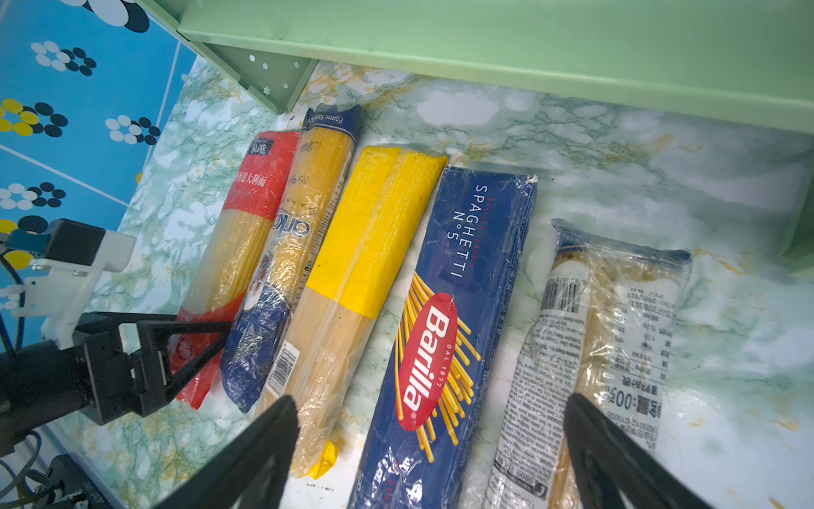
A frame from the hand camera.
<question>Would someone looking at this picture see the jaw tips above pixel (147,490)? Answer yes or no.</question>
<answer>Yes</answer>
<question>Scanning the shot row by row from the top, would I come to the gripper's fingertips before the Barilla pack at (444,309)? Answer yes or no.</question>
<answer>No</answer>
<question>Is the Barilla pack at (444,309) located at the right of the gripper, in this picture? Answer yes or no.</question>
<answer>Yes</answer>
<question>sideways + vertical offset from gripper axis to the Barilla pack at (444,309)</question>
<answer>Right: 0.6 inches, down: 1.3 inches</answer>
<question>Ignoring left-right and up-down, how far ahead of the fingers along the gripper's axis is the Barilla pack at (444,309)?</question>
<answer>About 3.7 inches</answer>
